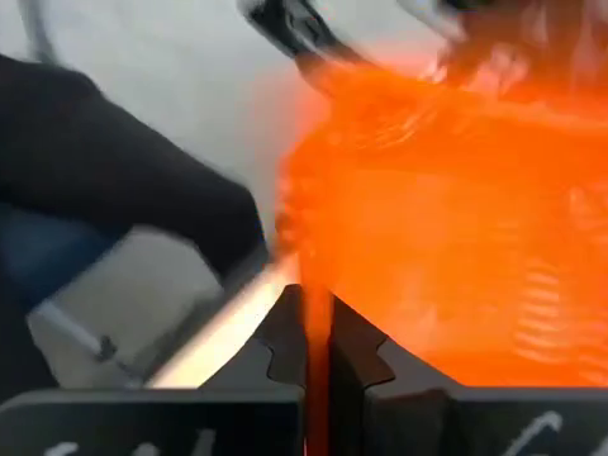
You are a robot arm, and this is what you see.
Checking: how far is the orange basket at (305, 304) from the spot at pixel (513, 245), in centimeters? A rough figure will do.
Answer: They're about 14cm apart.
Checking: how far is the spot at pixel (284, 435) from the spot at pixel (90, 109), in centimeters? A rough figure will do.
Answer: They're about 64cm apart.
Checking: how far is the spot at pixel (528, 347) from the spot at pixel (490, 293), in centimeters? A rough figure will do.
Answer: They're about 3cm apart.
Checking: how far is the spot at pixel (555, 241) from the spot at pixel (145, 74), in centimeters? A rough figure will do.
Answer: They're about 120cm apart.
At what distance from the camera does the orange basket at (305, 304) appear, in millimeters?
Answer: Looks like 91mm.
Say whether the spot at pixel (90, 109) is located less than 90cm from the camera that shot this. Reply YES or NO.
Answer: YES
